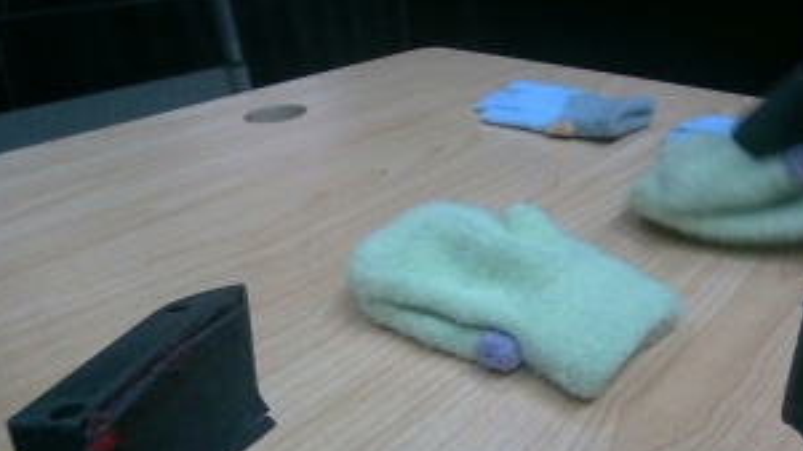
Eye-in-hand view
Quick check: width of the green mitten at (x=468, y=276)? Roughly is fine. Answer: 0.11 metres
